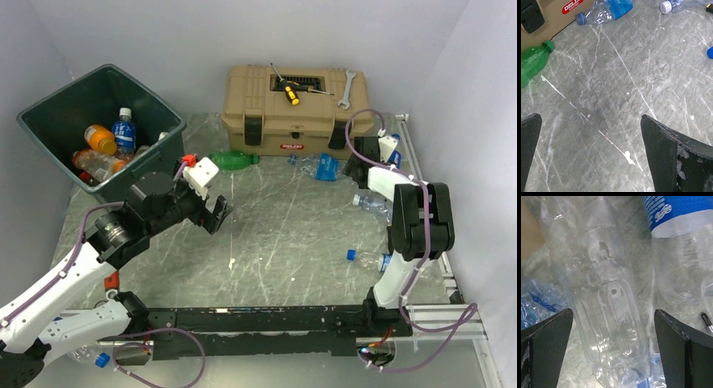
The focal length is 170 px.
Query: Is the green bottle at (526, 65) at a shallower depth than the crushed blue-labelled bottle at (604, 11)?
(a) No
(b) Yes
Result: b
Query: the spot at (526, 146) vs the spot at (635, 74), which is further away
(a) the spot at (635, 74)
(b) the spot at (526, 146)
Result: a
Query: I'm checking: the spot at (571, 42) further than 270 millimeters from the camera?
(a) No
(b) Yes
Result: b
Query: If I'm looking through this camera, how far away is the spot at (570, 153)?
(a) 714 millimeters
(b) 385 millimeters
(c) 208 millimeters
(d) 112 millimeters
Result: b
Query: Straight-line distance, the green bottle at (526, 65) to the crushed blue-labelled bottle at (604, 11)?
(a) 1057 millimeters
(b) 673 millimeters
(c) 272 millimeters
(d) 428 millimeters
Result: c
